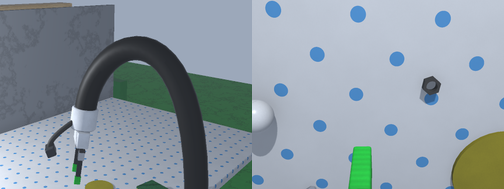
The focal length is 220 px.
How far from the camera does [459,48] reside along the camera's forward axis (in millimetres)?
169

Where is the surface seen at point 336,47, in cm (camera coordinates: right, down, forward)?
(-3.3, -3.7, 17.1)

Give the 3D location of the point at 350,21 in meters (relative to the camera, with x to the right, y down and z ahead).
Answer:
(-0.021, -0.055, 0.164)

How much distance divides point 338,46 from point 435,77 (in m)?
0.082

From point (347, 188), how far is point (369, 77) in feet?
0.379

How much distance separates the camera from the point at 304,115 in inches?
7.49

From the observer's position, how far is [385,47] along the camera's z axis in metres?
0.170

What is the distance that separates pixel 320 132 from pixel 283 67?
65mm

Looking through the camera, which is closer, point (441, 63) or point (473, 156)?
point (441, 63)

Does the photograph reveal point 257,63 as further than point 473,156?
No

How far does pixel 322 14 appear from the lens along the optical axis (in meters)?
0.163

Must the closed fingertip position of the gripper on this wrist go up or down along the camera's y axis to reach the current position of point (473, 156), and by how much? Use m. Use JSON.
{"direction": "down", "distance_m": 0.026}

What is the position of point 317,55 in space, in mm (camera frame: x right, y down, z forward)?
(-48, -31, 173)

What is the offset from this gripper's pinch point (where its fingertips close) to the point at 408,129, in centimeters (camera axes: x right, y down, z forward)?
(-0.6, 0.1, 9.1)

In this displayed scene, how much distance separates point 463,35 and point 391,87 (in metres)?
0.069

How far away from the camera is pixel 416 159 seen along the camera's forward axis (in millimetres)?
203

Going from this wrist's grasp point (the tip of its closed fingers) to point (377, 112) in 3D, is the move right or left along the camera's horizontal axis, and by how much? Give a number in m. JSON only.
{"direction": "left", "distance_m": 0.033}

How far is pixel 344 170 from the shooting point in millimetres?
209

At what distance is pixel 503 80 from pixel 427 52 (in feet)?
0.220

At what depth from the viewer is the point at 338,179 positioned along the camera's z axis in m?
0.212

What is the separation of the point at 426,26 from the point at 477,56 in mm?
46

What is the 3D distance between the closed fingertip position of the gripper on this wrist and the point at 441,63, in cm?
9.1

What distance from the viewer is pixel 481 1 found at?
0.518 ft

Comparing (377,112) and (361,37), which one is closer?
(361,37)

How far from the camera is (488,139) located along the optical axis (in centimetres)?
19.0
